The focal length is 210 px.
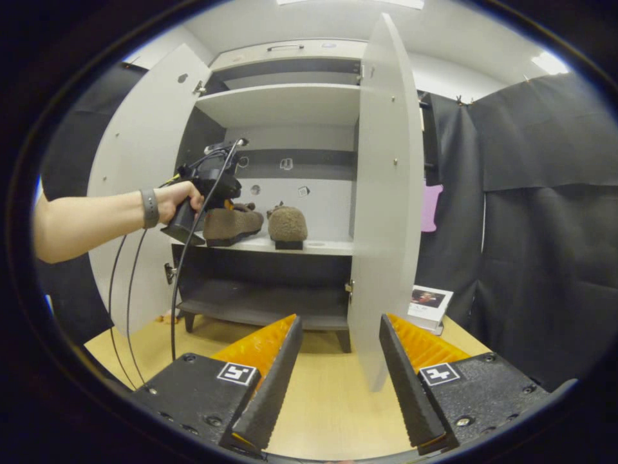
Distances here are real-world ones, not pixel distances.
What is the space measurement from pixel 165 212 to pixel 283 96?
464 millimetres

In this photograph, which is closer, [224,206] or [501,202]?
[224,206]

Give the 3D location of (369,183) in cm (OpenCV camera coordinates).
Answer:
(9.5, -9.0, 31.4)

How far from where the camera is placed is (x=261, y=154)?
2.291 ft

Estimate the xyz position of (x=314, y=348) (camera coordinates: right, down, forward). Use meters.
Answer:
(0.003, 0.366, 0.486)

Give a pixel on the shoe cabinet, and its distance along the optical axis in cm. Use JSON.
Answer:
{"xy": [287, 96], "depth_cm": 45.7}

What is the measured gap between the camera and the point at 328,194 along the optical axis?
2.269 feet

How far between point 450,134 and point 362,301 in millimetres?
1137

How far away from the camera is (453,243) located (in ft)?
2.867

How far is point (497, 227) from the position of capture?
0.709m

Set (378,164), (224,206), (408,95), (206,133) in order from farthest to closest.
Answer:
(206,133), (224,206), (378,164), (408,95)

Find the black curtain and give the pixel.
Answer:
(557, 225)

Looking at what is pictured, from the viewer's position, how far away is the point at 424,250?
918 millimetres

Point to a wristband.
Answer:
(150, 207)

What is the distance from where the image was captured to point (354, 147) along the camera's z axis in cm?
63.0

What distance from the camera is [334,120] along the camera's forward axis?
613 millimetres

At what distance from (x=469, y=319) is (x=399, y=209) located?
1252mm

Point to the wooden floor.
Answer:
[325, 400]

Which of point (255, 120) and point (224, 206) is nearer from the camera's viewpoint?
point (224, 206)

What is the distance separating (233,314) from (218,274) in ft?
1.042

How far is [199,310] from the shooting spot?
1.479 ft

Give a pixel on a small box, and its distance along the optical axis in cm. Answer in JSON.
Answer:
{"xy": [429, 303], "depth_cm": 57.4}
